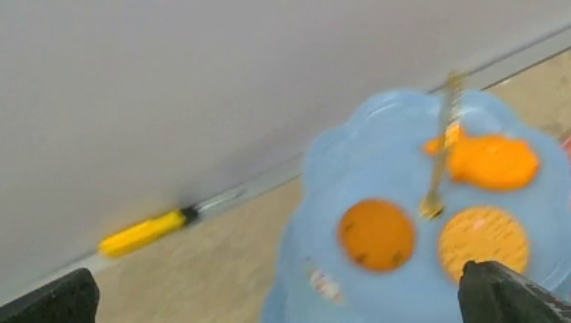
In camera coordinates, the spot at pixel 309,247 has a depth of thirty-three centimetres.
Between the spot at pixel 98,207 and the spot at pixel 4,36, the lens is nearest to the spot at pixel 4,36.
Judging by eye, the spot at pixel 485,53 is sixty-two centimetres from the camera.
The spot at pixel 566,172 and the spot at pixel 309,247 are fifteen centimetres apart.
